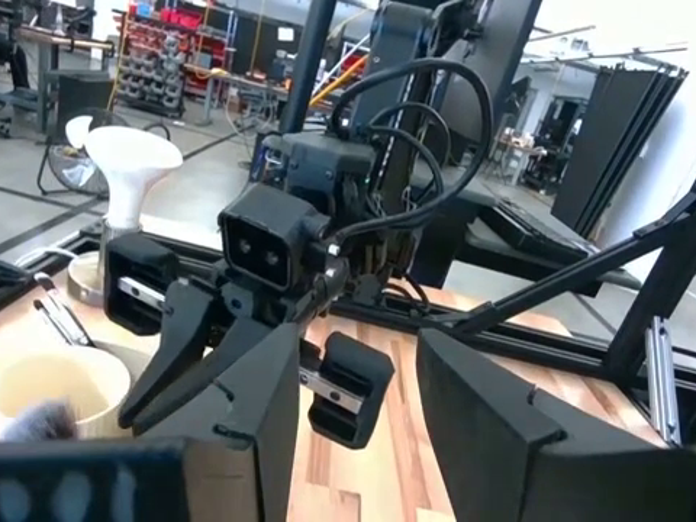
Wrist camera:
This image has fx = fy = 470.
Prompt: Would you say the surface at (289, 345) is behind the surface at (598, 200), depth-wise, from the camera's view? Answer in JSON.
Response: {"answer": false}

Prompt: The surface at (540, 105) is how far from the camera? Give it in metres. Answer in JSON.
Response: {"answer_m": 4.67}

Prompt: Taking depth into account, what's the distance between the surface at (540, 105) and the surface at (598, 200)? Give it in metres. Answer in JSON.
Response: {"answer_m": 1.47}

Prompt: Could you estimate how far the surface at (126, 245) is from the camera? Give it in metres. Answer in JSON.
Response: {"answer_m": 0.28}

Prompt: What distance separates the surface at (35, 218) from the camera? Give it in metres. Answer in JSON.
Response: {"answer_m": 2.43}

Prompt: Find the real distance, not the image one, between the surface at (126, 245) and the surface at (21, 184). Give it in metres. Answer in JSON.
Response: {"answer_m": 3.14}

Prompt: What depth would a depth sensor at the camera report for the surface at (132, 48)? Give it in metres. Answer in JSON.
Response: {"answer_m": 4.38}

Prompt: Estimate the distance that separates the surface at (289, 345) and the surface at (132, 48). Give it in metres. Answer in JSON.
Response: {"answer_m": 5.18}

